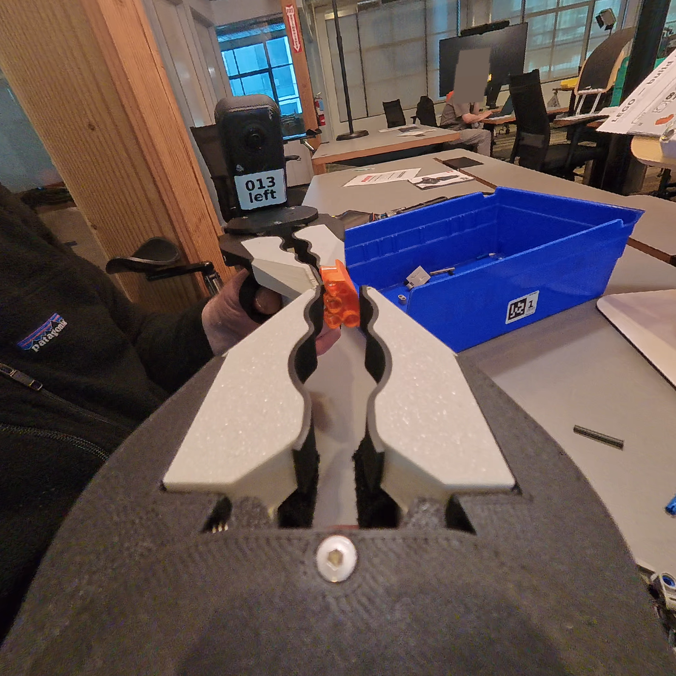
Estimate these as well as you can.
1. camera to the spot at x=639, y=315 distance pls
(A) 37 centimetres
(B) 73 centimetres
(A) 37 centimetres
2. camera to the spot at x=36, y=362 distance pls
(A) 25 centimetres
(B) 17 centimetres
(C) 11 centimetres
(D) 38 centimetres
(A) 25 centimetres
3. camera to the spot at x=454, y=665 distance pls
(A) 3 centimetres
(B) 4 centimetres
(B) 4 centimetres
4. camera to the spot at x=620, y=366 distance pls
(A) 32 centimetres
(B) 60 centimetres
(A) 32 centimetres
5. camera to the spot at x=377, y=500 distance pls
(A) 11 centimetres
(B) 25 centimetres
(B) 25 centimetres
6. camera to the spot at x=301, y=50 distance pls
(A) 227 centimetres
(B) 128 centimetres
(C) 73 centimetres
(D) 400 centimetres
(D) 400 centimetres
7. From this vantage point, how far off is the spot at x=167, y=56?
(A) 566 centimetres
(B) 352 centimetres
(B) 352 centimetres
